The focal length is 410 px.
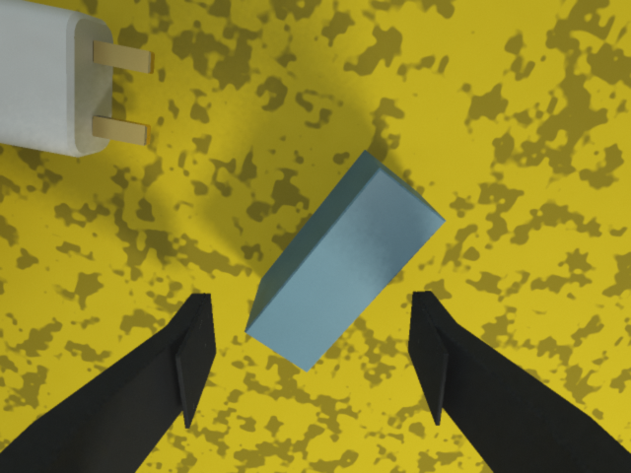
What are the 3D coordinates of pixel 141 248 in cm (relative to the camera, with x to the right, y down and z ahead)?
(-6.8, 0.5, 15.9)

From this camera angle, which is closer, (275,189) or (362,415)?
(275,189)

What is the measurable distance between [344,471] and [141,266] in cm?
13.4

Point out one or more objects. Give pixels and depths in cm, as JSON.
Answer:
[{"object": "block", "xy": [340, 261], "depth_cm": 11.8}, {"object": "charger", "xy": [62, 80], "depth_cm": 11.5}]

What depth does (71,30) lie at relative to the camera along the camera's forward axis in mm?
112

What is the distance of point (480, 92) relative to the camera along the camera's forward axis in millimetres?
140

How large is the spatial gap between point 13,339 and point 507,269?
205mm

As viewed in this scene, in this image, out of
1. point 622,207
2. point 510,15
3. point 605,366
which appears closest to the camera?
point 510,15

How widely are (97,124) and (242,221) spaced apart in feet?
0.19

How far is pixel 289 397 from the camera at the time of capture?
0.597ft

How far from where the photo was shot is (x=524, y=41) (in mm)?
134

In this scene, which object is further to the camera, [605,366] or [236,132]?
[605,366]

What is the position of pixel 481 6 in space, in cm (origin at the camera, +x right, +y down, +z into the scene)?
(5.3, -7.4, 13.1)

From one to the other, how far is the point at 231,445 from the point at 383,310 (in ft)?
0.32

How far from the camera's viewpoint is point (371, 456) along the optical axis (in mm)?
193

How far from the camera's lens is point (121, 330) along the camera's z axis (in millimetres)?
171

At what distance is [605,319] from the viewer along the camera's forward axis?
16.8 centimetres

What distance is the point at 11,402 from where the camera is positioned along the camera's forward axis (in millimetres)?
184
